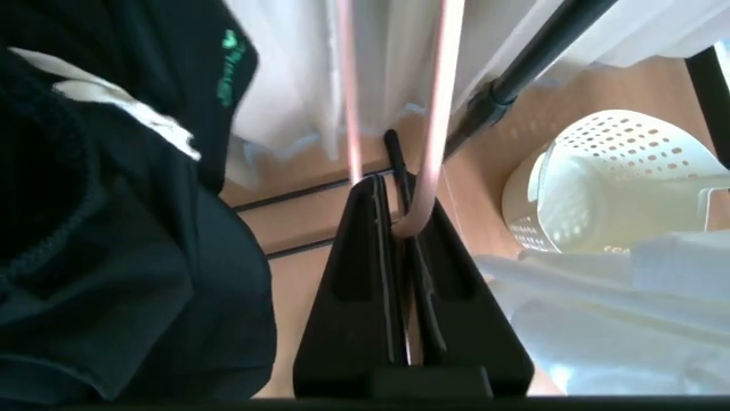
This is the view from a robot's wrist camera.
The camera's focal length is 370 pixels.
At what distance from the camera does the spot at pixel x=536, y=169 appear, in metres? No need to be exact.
Depth: 0.85 m.
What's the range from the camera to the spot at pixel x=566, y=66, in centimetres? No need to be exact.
About 102 cm from the camera.
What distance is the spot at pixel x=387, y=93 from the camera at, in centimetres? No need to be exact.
About 87 cm from the camera.
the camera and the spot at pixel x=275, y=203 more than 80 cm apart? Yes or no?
yes
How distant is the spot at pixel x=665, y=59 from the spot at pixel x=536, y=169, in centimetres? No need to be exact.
Just about 76 cm.
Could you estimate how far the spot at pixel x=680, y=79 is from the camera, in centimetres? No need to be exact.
It's about 117 cm away.
